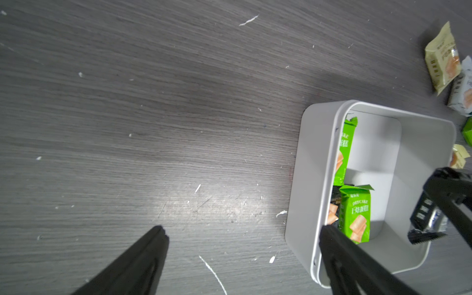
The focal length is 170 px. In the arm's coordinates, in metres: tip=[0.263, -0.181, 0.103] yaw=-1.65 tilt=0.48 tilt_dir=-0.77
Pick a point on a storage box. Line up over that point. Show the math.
Storage box: pixel (402, 142)
Where the gripper would land: (211, 184)
Offset right in the picture ≈ 0.288 m
Offset up in the picture ≈ 0.033 m
Picture right, in the arm's axes = (cos(yaw), sin(yaw)) = (cos(-1.65), sin(-1.65)) = (-0.079, -0.997)
Picture up, in the arm's axes = (-sin(yaw), cos(yaw)) = (0.997, -0.079)
Move = offset right × picture right + offset up × picture up = 0.288 × (-0.079, -0.997) + 0.033 × (0.997, -0.079) = (0.010, -0.290) m
New position = tip + move = (0.263, -0.181) + (0.010, -0.290) = (0.273, -0.471) m
Distance to move = √(0.010² + (-0.290)²) = 0.290 m
Lined up to begin with (within 0.02 m)? 0.290 ≥ 0.02, so no
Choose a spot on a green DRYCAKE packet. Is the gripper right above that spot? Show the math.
Green DRYCAKE packet: pixel (349, 123)
Where the gripper would land: (211, 184)
Offset right in the picture ≈ 0.151 m
Offset up in the picture ≈ 0.061 m
Picture right, in the arm's axes = (cos(yaw), sin(yaw)) = (cos(-1.65), sin(-1.65)) = (-0.079, -0.997)
Picture up, in the arm's axes = (-sin(yaw), cos(yaw)) = (0.997, -0.079)
Move = offset right × picture right + offset up × picture up = 0.151 × (-0.079, -0.997) + 0.061 × (0.997, -0.079) = (0.049, -0.155) m
New position = tip + move = (0.263, -0.181) + (0.049, -0.155) = (0.312, -0.336) m
Distance to move = √(0.049² + (-0.155)²) = 0.163 m
Lined up (within 0.02 m)? 0.163 ≥ 0.02, so no
